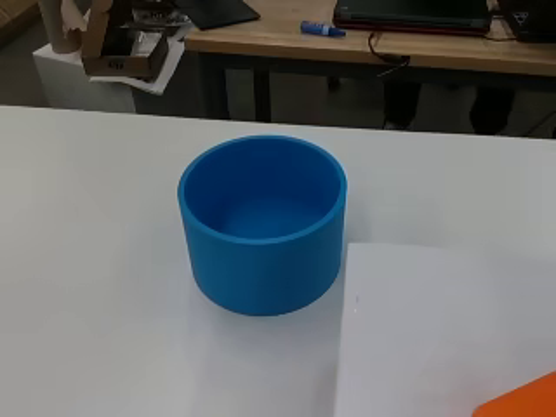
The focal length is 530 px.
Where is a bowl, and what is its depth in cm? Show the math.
Position in the image: (259, 223)
Endpoints: (262, 136), (262, 315)
Size in the image = 315 - 136 = 179 px
Actual size: about 19.1 cm
Depth = focal length * actual size / size in the image = 530 * 19.1 / 179 = 56.6 cm
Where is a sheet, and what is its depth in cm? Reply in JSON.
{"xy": [435, 330], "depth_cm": 30.1}
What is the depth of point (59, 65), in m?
1.633
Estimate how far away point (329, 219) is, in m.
0.472
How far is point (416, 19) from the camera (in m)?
1.215
